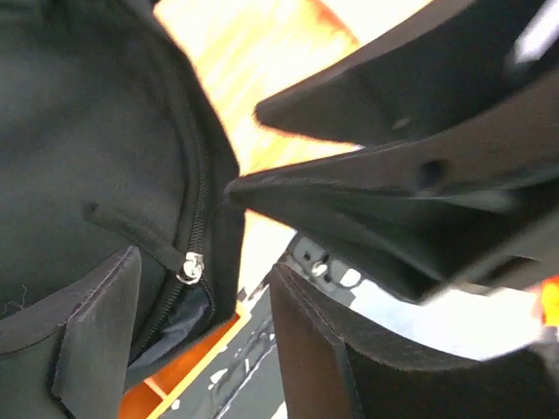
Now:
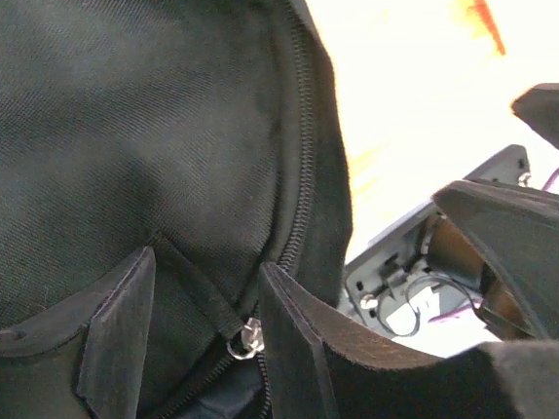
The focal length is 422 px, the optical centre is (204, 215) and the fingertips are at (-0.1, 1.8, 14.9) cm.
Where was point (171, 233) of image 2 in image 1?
[110, 202]
